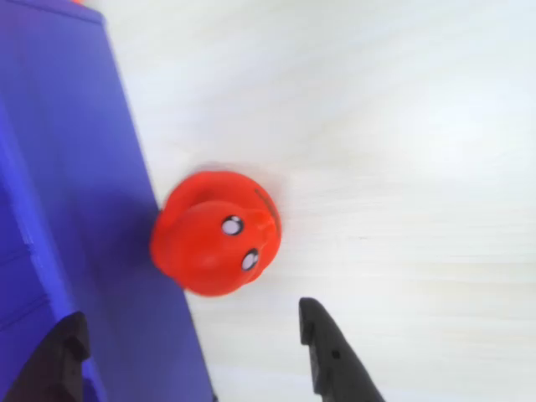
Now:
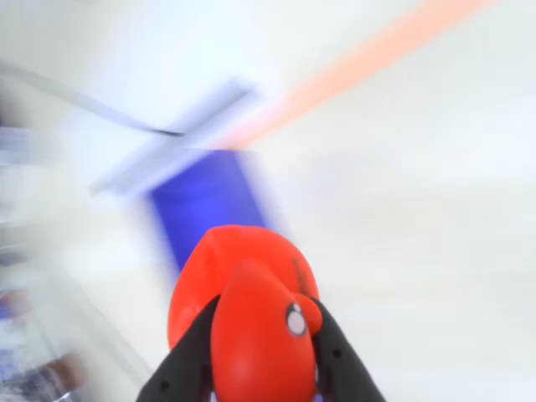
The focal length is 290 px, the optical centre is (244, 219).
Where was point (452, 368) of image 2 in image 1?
[369, 353]
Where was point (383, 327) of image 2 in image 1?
[293, 295]
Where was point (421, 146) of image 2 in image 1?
[411, 34]
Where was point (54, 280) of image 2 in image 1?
out of view
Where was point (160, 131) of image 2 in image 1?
out of view
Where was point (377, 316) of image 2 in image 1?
[289, 281]
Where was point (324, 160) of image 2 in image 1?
[258, 32]
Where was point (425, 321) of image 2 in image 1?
[348, 293]
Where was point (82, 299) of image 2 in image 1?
out of view
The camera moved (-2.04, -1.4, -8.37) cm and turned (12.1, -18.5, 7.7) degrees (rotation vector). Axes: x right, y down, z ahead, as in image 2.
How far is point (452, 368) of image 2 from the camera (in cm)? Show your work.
In image 1: (369, 353)
Lens distortion: small
Without the rotation = (369, 353) rotated by (-12.1, 18.5, -7.7) degrees = (570, 454)
Shift in x = 570 - 452 = 118 px
Pixels from centre = 570 - 244 = 326 px
Depth = (focal length * move right - pixels from centre * move ahead) / shift = (290 * (-2.04) - 326 * (-8.37)) / 118 = (-591.6 - (-2728.62)) / 118 = 2137.02 / 118 = 18.1 cm
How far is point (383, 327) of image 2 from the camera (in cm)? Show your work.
In image 1: (293, 295)
Lens distortion: small
Without the rotation = (293, 295) rotated by (-12.1, 18.5, -7.7) degrees = (426, 365)
Shift in x = 426 - 383 = 43 px
Pixels from centre = 426 - 244 = 182 px
Depth = (focal length * move right - pixels from centre * move ahead) / shift = (290 * (-2.04) - 182 * (-8.37)) / 43 = (-591.6 - (-1523.34)) / 43 = 931.74 / 43 = 21.7 cm
